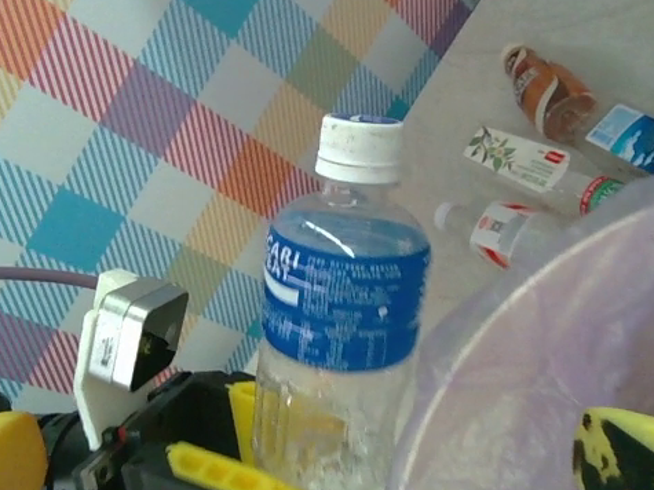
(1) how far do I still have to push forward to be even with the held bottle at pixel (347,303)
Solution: 3.5 in.
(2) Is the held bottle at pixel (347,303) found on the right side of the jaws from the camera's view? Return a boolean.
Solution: True
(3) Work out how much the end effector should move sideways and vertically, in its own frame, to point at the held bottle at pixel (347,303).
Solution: Right by 0.6 in and down by 1.2 in.
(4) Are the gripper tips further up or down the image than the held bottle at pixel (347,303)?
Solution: Down.
